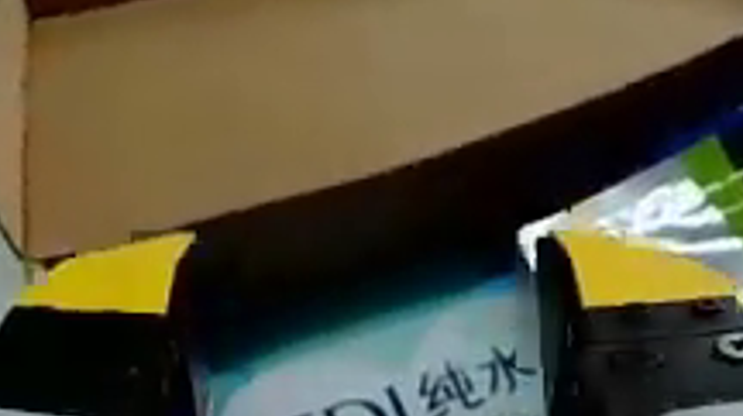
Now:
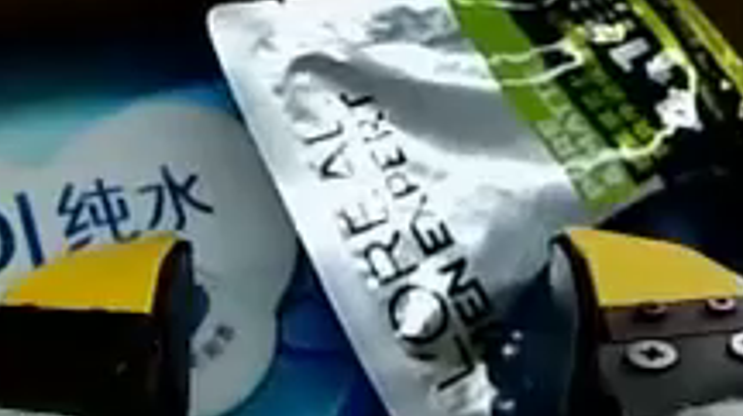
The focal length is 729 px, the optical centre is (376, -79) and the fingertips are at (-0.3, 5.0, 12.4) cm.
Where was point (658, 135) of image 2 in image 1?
out of view
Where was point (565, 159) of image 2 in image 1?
out of view
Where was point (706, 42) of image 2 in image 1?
out of view
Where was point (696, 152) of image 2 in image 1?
out of view
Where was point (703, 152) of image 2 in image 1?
out of view
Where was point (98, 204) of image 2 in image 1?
[449, 384]
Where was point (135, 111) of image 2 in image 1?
[460, 306]
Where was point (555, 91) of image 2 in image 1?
out of view
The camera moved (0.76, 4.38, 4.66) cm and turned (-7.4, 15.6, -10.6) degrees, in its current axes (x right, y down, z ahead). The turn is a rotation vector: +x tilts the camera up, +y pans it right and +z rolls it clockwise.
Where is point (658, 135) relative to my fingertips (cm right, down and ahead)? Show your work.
Match in image 1: out of view, so can't triangulate
Depth by eye ≈ 17.6 cm
Right of the camera ≈ 7.4 cm
Down from the camera ≈ 5.7 cm
From the fingertips = (right, down, depth) - fingertips = (7.4, 5.7, 17.6) - (-0.3, 5.0, 12.4) = (7.7, 0.7, 5.2) cm
Between the fingers? no
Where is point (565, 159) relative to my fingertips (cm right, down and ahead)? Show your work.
Match in image 1: out of view, so can't triangulate
Depth by eye ≈ 16.1 cm
Right of the camera ≈ 4.4 cm
Down from the camera ≈ 5.6 cm
From the fingertips = (right, down, depth) - fingertips = (4.4, 5.6, 16.1) - (-0.3, 5.0, 12.4) = (4.7, 0.6, 3.7) cm
Between the fingers? no
